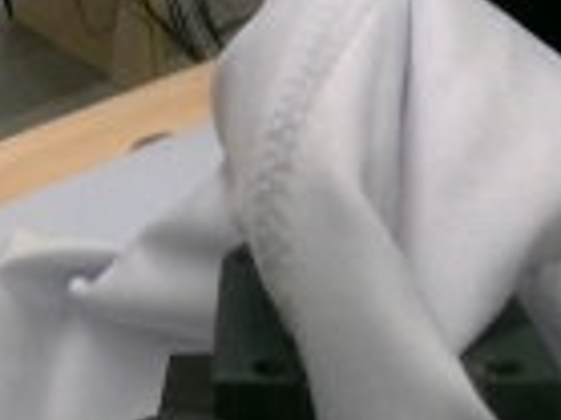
In camera coordinates, point (211, 151) has a depth of 50.5 cm.
The estimated distance from point (195, 42) to point (155, 147) is 137.5 cm.
Point (421, 62) has a depth from the camera of 11.0 cm.
Of the two, point (155, 147) and point (195, 42), the one nearest the camera is point (155, 147).
As far as I can tell, point (195, 288) is 13.7 cm from the camera.
Out of point (82, 212) and point (244, 284), closest to the camera is point (244, 284).
The direct distance between point (421, 62) and point (82, 212) works out to 36.9 cm.
